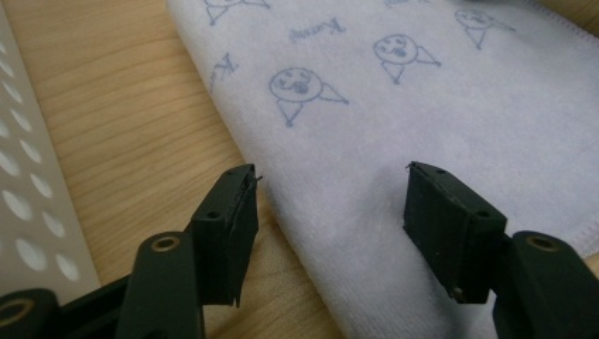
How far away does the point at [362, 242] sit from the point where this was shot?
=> 9.1 centimeters
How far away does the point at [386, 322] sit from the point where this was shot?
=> 8.2 centimeters
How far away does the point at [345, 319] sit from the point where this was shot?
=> 8.4 centimeters
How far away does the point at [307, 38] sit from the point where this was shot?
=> 13.0 centimeters
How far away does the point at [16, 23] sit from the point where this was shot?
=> 16.0 centimeters
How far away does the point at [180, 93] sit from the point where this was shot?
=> 14.7 centimeters
